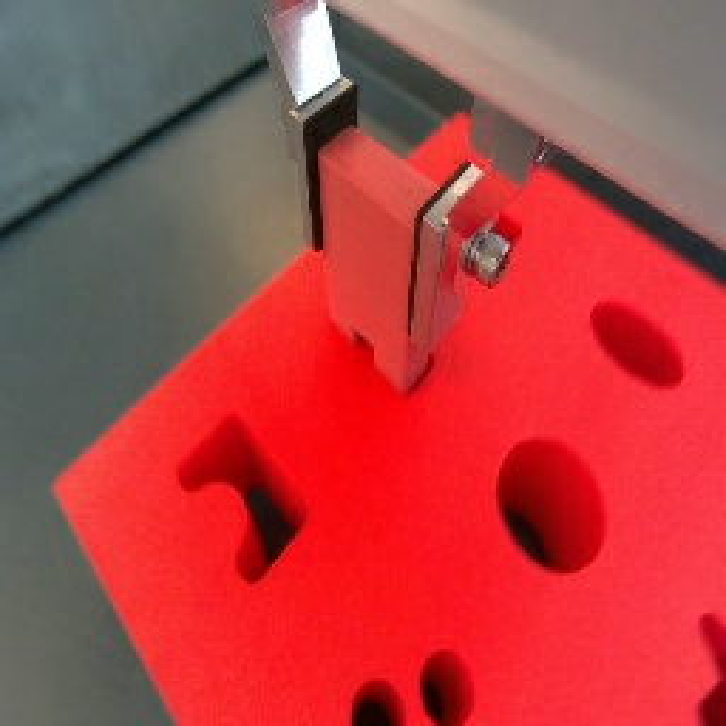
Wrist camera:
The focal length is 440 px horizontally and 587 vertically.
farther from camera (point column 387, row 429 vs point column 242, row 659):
Point column 387, row 429
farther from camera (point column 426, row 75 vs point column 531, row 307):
Point column 426, row 75
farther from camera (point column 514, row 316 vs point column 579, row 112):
Point column 514, row 316
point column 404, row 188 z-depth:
12.3 centimetres
